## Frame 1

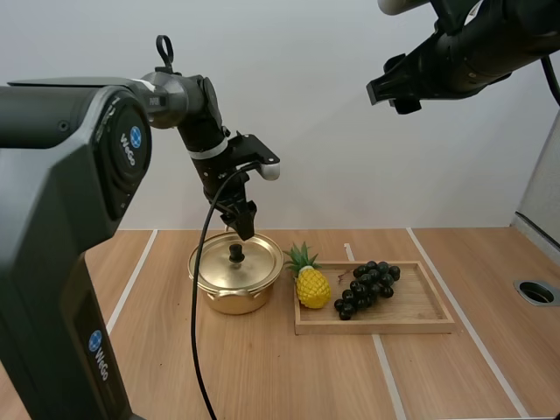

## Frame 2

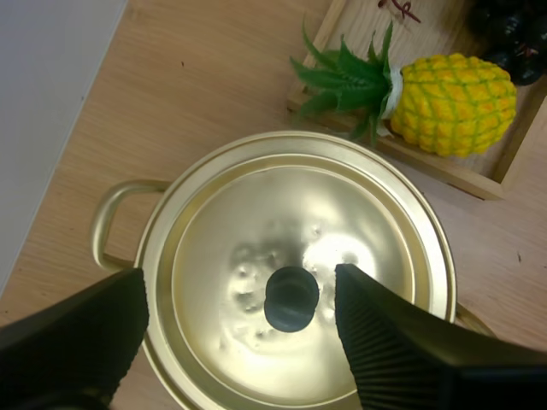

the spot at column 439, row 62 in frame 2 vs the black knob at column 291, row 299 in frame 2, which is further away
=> The spot at column 439, row 62 in frame 2
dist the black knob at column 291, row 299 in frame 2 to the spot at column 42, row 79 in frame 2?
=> 212 millimetres
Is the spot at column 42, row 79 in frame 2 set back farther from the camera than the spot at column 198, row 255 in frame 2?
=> Yes
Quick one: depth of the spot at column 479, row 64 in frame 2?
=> 182 millimetres
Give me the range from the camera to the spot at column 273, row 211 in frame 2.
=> 181 millimetres
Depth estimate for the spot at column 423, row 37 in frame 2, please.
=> 233 millimetres
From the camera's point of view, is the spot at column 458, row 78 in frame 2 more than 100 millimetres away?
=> Yes
